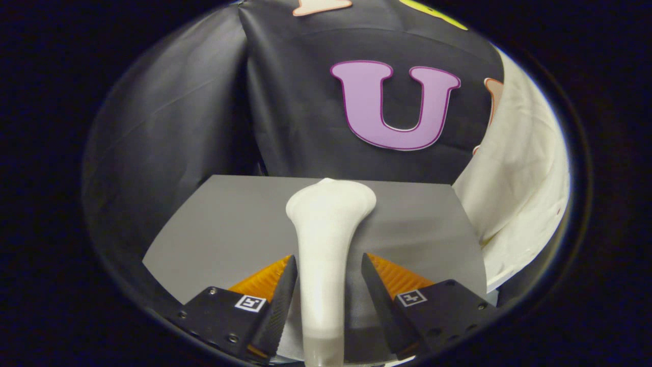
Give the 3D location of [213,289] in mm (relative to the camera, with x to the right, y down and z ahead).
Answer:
(-67, 65, 61)

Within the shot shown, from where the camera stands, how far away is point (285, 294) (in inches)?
3.63

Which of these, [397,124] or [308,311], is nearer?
[308,311]

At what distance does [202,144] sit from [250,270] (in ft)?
1.143

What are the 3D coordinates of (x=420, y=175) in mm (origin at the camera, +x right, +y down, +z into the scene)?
(308, -57, 506)

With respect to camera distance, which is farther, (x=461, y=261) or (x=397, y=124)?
(x=397, y=124)

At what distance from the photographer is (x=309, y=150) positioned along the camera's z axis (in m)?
0.518

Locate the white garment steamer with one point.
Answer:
[326, 244]

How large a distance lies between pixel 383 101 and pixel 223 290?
50.0 centimetres

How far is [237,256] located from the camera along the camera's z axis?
6.86 inches

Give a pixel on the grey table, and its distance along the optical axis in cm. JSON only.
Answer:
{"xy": [224, 229], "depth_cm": 21.1}

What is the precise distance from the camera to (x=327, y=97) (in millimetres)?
387

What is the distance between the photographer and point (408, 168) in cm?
50.2

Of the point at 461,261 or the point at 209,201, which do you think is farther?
the point at 209,201

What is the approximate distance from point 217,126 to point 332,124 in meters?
0.317

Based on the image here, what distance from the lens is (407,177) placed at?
0.528 meters

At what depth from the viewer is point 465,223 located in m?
0.185

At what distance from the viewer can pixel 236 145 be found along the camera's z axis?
0.385m

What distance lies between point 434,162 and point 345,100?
1.145 ft
